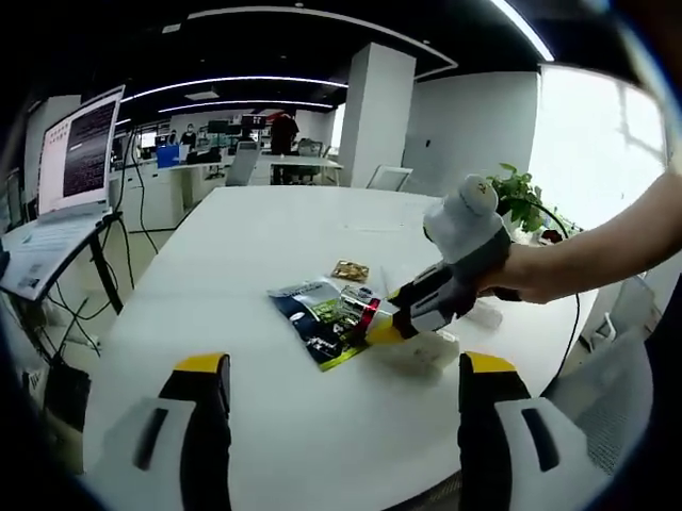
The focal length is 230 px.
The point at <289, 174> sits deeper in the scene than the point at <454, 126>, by 0.76 m.
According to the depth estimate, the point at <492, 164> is 2.19 m from the camera.
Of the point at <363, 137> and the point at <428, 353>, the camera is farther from the point at <363, 137>.
